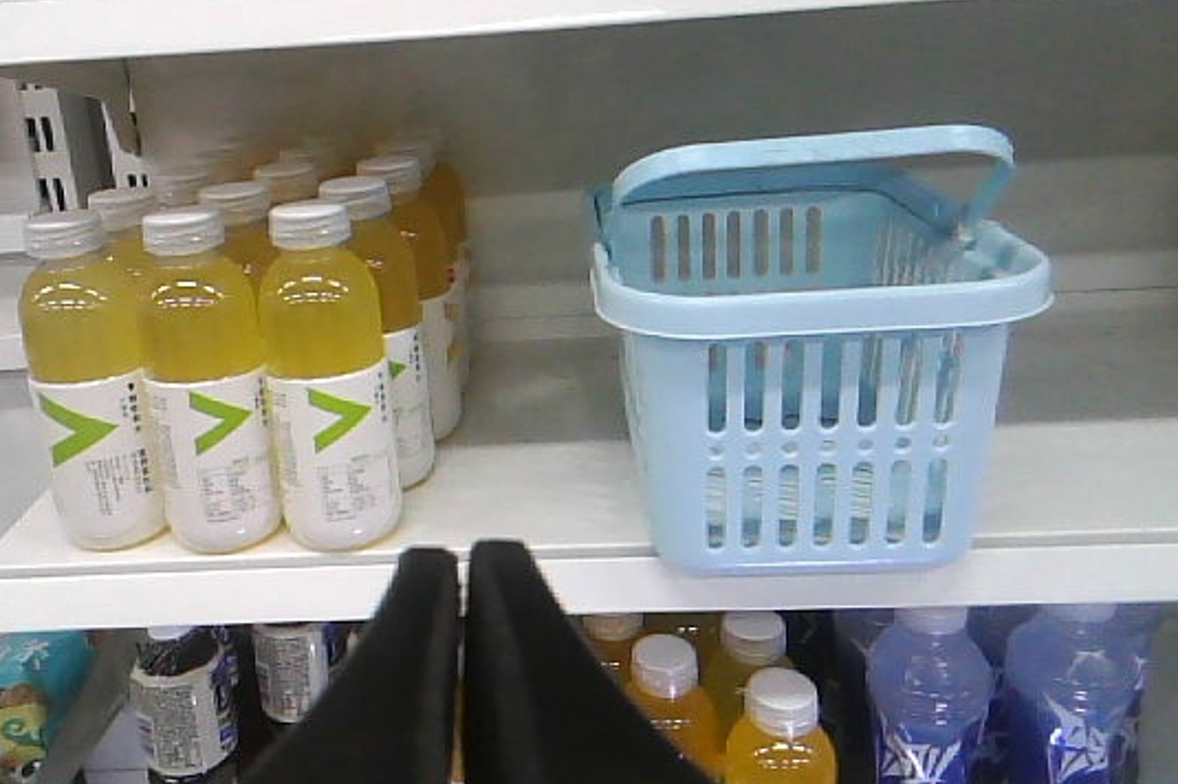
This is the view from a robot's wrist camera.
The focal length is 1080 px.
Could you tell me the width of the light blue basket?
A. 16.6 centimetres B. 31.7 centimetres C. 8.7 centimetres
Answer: A
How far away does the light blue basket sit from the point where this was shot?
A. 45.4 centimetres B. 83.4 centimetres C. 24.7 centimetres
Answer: A
